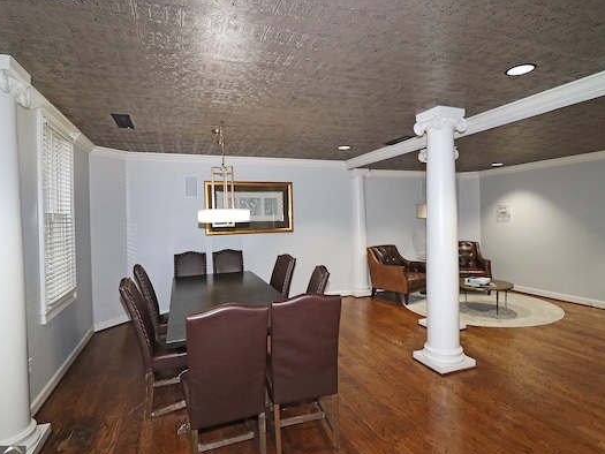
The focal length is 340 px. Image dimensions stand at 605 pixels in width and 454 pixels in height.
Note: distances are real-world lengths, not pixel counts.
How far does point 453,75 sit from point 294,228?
3790mm

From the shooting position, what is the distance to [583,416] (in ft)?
7.50

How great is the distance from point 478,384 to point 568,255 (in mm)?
3794

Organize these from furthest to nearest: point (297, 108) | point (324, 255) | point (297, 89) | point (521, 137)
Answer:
1. point (324, 255)
2. point (521, 137)
3. point (297, 108)
4. point (297, 89)

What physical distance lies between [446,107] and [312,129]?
4.59ft

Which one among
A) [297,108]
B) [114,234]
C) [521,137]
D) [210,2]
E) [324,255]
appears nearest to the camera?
[210,2]

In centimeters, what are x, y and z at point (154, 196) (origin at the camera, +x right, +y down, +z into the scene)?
(-213, -45, 503)

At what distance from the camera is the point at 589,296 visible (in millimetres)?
4976

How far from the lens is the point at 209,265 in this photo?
5.20 m

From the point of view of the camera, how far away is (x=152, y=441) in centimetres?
227

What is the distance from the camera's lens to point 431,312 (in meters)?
3.19

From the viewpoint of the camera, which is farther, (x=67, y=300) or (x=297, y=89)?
(x=67, y=300)

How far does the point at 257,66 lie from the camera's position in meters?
2.16

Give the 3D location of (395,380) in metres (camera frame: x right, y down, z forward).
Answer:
(0.83, 1.36, 2.95)

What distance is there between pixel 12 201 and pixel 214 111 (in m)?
1.61

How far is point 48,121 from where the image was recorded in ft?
9.92

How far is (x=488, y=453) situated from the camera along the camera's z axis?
6.51 feet

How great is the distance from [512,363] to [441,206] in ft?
5.53

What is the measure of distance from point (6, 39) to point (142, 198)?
3213 mm

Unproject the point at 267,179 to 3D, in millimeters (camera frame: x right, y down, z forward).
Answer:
(-551, -782, 5527)

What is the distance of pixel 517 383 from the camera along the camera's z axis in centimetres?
279

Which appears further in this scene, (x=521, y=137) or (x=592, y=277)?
(x=592, y=277)

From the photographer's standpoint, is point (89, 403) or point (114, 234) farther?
point (114, 234)
